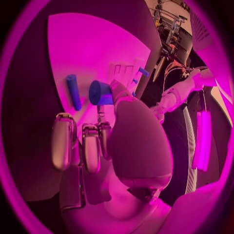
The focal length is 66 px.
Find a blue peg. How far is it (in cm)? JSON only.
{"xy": [73, 91], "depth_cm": 7.8}
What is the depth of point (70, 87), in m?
0.072
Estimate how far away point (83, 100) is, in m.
0.120
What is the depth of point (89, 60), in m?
0.084
